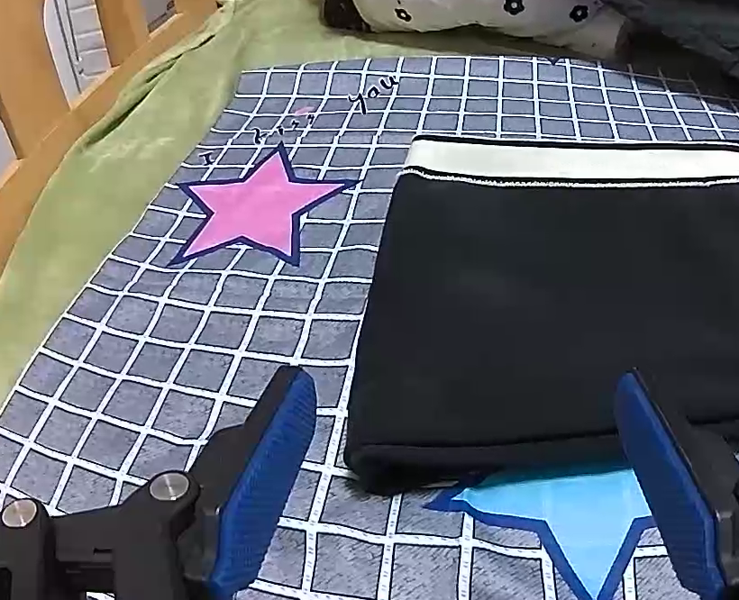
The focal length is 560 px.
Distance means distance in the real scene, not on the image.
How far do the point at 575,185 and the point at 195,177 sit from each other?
380mm

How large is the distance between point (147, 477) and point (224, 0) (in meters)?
1.006

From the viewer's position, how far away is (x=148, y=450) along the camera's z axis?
329mm

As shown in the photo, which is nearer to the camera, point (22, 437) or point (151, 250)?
point (22, 437)

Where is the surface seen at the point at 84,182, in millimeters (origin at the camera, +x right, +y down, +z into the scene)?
(-337, -124, 576)

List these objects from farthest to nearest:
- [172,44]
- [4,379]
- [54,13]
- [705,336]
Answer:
[172,44] > [54,13] > [4,379] > [705,336]

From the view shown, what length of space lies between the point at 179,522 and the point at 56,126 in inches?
26.28

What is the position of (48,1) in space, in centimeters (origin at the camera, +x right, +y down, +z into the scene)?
(-42.8, -35.0, 54.2)

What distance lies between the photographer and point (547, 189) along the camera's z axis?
1.331 feet

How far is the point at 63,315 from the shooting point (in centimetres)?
41.7

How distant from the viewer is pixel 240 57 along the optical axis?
77.0cm

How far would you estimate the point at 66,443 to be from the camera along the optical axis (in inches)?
13.00

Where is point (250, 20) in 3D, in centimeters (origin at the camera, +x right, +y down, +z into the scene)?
(-24.2, -51.3, 93.5)

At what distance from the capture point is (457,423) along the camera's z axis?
0.933 feet

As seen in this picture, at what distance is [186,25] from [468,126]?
643mm

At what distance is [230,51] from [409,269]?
1.983 feet

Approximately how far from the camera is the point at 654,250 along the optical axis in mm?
348

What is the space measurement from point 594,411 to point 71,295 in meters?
0.419

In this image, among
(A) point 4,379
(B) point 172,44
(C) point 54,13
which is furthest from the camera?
(B) point 172,44

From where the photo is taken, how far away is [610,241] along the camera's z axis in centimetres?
36.2

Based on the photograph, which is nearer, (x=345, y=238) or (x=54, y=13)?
(x=345, y=238)

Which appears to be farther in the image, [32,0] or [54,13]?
[54,13]

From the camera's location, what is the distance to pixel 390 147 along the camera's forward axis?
55.4 centimetres
